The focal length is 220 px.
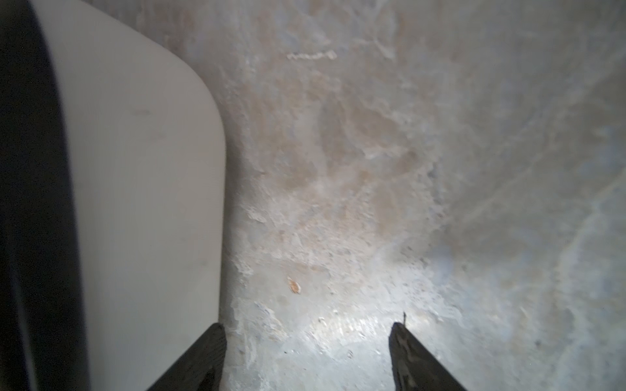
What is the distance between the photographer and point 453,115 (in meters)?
0.095

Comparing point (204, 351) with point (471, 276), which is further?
point (471, 276)

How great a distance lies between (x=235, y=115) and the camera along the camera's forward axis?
0.138 meters

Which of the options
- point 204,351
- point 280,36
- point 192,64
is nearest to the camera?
point 204,351

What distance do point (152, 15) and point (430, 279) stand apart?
0.230m

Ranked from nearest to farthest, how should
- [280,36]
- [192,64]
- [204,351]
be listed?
[204,351] → [280,36] → [192,64]

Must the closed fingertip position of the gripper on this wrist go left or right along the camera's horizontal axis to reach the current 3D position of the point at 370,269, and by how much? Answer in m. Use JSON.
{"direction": "right", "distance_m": 0.040}

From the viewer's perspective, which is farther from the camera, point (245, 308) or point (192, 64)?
point (245, 308)

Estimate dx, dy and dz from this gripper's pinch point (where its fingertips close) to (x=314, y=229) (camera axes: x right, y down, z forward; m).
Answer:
(0.009, -0.039, 0.039)

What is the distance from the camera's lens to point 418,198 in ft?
0.352

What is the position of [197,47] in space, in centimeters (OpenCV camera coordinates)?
(-6.6, -9.6, 13.8)

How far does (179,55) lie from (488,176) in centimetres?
18.9

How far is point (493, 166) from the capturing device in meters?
0.093

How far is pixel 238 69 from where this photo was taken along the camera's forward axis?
5.14 inches

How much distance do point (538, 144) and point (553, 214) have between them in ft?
0.089

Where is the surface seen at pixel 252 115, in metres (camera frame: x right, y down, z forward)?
(-0.030, -0.054, 0.134)

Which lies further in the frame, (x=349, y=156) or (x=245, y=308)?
(x=245, y=308)

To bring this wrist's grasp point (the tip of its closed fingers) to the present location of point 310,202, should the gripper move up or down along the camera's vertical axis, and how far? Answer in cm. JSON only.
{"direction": "up", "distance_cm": 5.5}

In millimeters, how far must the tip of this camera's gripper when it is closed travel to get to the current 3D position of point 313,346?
71

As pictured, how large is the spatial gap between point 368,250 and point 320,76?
0.091 meters

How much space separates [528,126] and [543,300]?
71 millimetres

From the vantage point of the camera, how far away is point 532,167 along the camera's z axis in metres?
0.088

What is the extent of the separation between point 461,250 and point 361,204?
5.1 centimetres

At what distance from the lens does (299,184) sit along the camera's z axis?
0.430ft

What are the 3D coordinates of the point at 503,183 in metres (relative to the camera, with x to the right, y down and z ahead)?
(0.086, -0.011, 0.093)

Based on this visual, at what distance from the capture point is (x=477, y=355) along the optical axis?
4.39 inches

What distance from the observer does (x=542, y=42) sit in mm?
80
